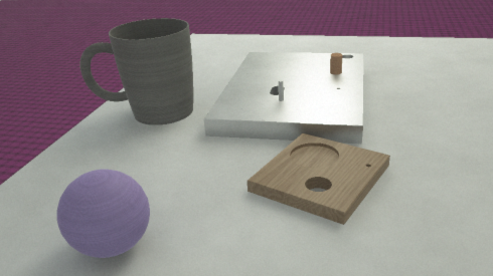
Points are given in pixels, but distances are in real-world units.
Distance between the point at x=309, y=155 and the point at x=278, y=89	13.2cm
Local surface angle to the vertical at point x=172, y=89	6°
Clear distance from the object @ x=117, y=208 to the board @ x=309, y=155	8.0cm
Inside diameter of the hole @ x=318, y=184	2.0cm
